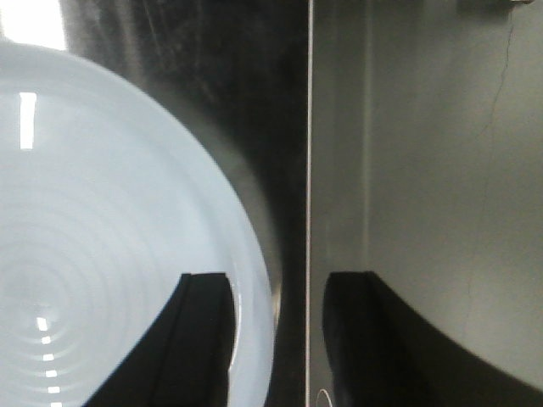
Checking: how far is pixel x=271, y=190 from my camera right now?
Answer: 14.6 cm.
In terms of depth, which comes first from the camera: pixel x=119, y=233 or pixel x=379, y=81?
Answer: Pixel x=119, y=233.
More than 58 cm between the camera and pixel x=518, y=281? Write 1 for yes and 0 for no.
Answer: 1
